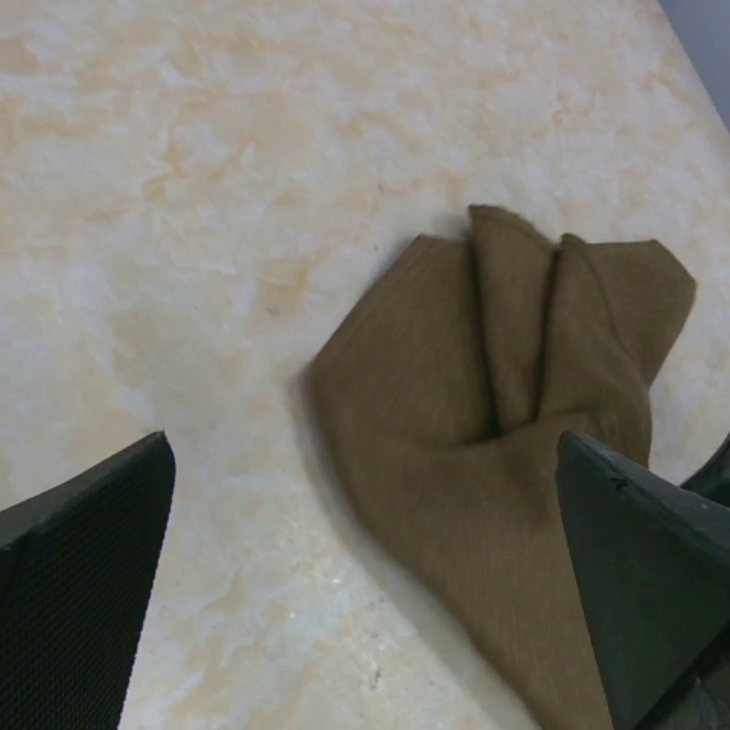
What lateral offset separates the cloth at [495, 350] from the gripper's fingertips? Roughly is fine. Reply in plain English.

The side offset from the fingertips to the cloth at [495, 350] works out to 84mm right.

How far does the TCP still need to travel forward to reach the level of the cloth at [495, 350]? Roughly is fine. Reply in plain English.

Along the gripper's pointing direction, the cloth at [495, 350] lies ahead of the fingertips by 203mm.

